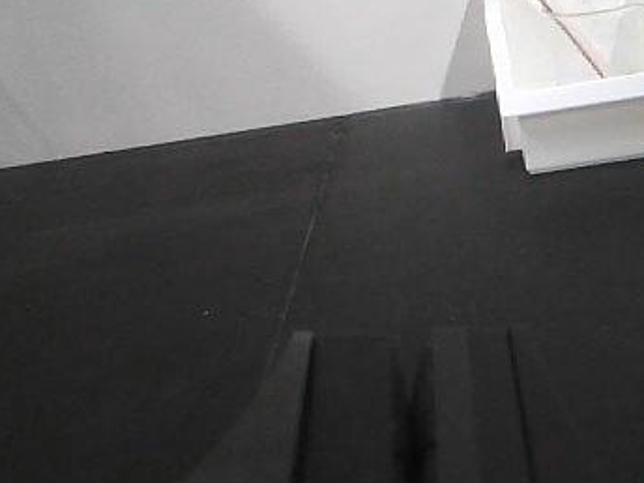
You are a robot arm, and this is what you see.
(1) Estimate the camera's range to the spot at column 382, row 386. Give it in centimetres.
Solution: 10.5 cm
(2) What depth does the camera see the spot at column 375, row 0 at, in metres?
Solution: 0.799 m
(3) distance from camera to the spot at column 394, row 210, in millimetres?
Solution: 634 mm
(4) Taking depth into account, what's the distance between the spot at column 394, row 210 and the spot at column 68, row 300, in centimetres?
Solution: 22.0 cm
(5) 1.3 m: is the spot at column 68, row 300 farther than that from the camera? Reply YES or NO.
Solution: NO
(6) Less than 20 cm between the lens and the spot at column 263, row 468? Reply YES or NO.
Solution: YES
